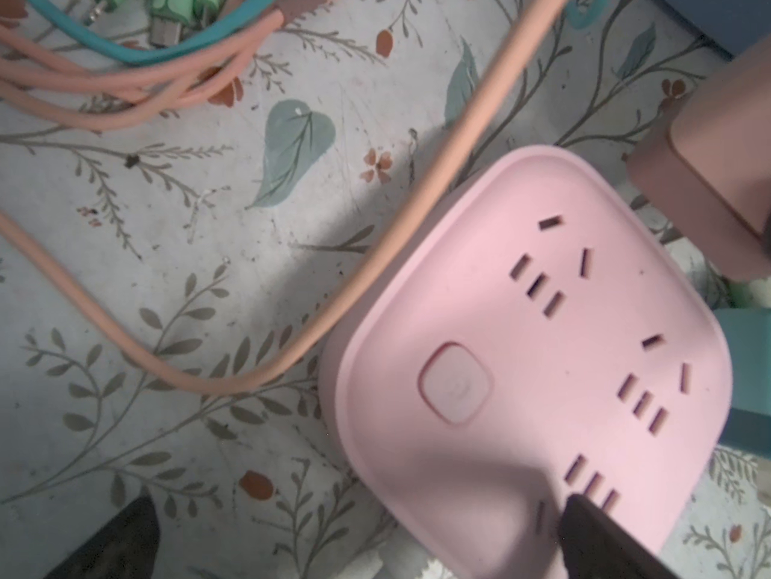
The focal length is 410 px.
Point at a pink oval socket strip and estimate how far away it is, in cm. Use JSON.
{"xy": [526, 377], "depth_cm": 9.9}
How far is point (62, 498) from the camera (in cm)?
10.0
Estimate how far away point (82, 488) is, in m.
0.101
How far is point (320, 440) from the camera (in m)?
0.116
